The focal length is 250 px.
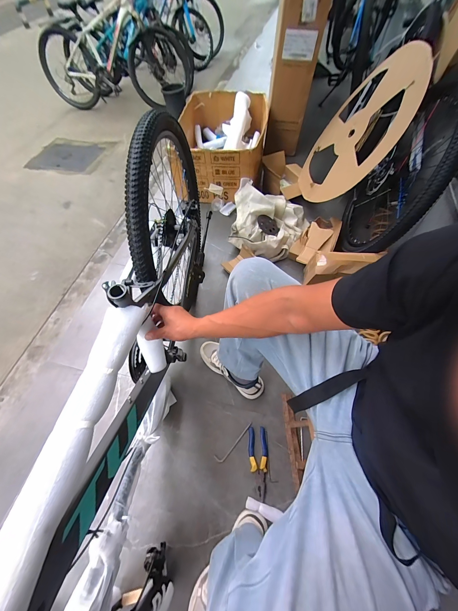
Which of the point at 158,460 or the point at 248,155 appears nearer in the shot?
the point at 158,460

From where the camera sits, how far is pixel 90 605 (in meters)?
0.42

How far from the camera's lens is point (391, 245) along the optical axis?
2.738 feet

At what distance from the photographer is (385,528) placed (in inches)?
13.62

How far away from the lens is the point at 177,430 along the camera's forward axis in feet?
2.71

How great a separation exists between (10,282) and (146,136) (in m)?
1.50

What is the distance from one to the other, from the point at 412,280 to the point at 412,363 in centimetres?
9.1

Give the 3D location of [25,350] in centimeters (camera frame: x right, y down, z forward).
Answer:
(-107.0, 23.7, 129.2)

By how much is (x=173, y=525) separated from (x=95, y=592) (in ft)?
0.97

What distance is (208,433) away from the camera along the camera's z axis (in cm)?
81.9

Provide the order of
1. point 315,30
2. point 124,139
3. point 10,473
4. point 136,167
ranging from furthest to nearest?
point 124,139 → point 315,30 → point 10,473 → point 136,167

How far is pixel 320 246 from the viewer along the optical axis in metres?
1.08

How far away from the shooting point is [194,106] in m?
1.46

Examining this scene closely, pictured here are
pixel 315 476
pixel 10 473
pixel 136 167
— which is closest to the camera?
pixel 315 476

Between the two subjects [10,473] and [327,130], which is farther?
[327,130]

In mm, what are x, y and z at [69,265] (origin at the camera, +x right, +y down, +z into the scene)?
(-1035, -256, 1587)

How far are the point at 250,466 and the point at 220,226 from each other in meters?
1.13

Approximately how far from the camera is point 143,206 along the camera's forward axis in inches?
21.54

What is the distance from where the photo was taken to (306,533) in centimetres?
36.6

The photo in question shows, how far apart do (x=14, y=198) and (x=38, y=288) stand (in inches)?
36.25

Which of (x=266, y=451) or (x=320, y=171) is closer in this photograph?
(x=266, y=451)

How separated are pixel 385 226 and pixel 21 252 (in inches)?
83.18

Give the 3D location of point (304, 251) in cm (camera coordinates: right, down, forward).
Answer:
(32.9, -23.8, 107.1)
